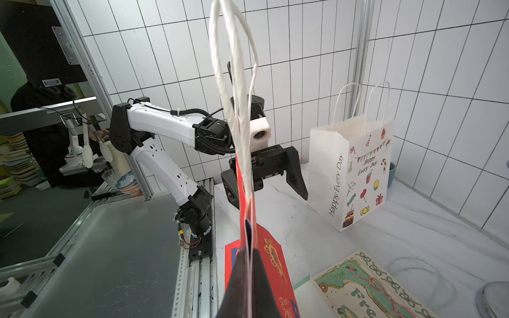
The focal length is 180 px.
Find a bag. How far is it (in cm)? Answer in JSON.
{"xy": [350, 145], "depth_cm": 41.4}
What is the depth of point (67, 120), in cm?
71.8
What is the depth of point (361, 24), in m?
0.686
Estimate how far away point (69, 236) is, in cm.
66.7
